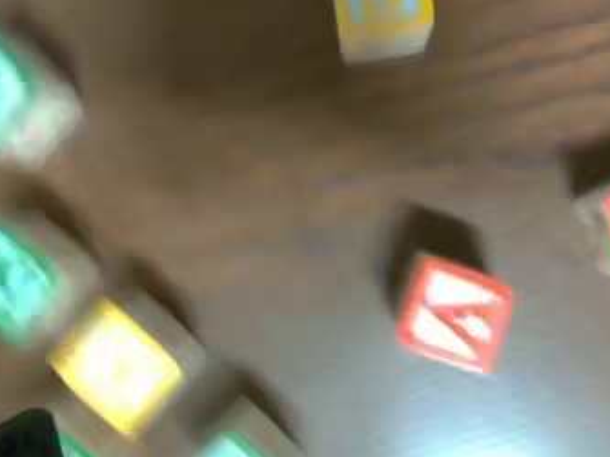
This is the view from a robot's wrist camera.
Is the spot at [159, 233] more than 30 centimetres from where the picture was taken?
No.

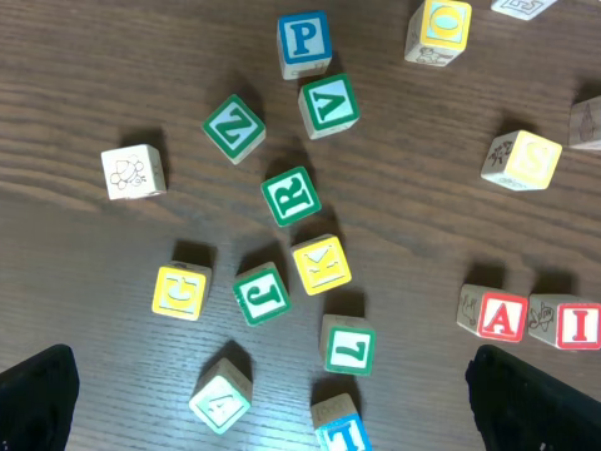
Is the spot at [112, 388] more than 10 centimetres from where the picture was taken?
Yes.

